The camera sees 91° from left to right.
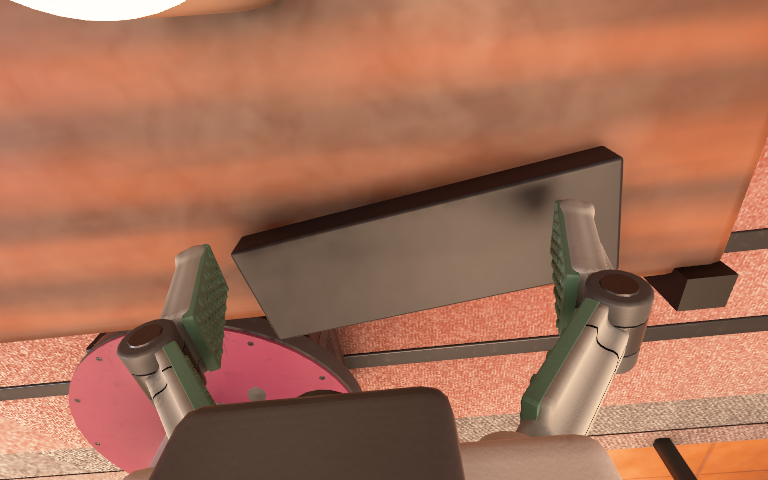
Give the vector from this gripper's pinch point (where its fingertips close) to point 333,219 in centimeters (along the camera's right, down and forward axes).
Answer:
(-2.3, -1.3, 2.3)

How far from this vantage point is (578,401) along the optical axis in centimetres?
8.1

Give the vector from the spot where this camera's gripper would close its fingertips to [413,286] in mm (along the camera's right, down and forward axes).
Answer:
(16, 21, 31)

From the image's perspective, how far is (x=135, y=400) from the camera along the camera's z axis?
57.8 cm

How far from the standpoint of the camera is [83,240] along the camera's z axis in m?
0.198

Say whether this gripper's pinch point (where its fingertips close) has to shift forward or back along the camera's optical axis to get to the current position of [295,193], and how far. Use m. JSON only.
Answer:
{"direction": "forward", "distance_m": 0.025}

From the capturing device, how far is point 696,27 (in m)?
0.147

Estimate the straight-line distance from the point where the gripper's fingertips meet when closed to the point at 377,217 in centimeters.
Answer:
1.8

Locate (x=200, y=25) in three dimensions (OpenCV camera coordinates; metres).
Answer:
(-0.071, -0.084, 0.147)

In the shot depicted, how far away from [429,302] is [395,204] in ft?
0.181

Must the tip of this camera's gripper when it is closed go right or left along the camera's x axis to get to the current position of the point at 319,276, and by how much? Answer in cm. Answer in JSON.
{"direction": "left", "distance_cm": 3.0}

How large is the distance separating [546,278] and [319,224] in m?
0.114

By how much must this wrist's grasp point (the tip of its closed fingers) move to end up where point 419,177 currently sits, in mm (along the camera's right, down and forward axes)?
(18, -32, 21)

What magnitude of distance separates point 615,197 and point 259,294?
0.173 metres

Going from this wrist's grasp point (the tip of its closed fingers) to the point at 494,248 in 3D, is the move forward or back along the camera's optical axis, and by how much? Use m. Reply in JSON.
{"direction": "forward", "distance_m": 0.019}

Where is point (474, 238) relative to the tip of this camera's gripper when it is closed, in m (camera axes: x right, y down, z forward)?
(0.043, -0.003, 0.017)

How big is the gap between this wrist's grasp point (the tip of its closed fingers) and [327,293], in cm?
5.0

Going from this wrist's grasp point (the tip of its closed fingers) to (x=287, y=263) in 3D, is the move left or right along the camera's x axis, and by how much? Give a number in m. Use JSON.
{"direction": "left", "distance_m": 0.045}

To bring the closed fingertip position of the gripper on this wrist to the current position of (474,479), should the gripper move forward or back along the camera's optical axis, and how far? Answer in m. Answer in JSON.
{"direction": "back", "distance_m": 0.106}

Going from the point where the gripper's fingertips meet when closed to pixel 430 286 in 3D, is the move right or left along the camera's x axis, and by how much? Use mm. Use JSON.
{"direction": "right", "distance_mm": 25}
